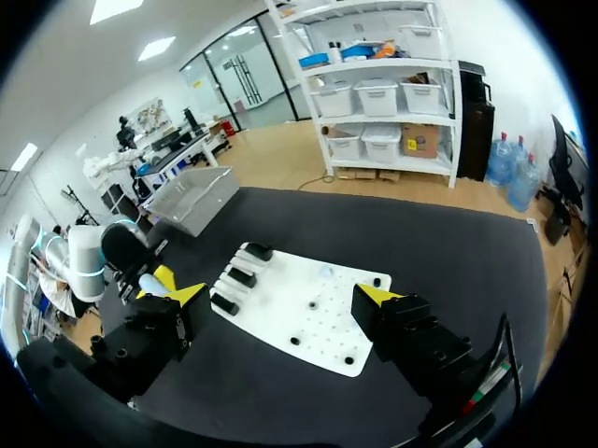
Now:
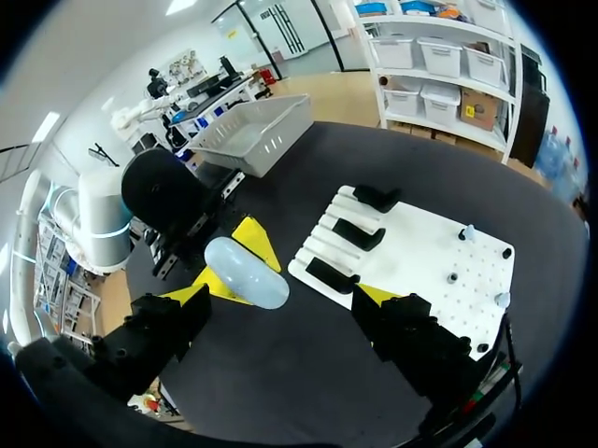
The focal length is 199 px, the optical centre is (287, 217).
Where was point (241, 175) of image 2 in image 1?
[166, 240]
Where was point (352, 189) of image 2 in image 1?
[246, 245]
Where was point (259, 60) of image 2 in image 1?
[220, 111]
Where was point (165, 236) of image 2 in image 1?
[125, 275]
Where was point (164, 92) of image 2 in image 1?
[132, 142]
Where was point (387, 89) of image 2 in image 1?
[330, 137]
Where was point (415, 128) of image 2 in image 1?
[359, 171]
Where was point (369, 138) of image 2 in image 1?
[279, 201]
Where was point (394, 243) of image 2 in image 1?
[271, 282]
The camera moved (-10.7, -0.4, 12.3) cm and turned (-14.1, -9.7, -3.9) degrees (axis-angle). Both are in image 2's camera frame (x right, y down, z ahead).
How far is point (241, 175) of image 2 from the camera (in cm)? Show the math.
Same point in image 1: (166, 240)
Lens distortion: too large to triangulate
Depth by eye ≈ 19.0 cm
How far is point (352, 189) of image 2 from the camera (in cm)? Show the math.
Same point in image 1: (246, 245)
Lens distortion: small
Without the rotation = (246, 245) rotated by (14.1, 9.7, 3.9) degrees = (280, 194)
Disparity in x = 280 - 352 = -72 px
Pixels from centre = 280 - 287 = -7 px
Depth = (focal length × move right - pixels from centre × move ahead) / disparity = (199 × (-10.7) - (-7) × 12.3) / (-72) = (-2129.3 - (-86.1)) / (-72) = -2043.2 / (-72) = 28.4 cm
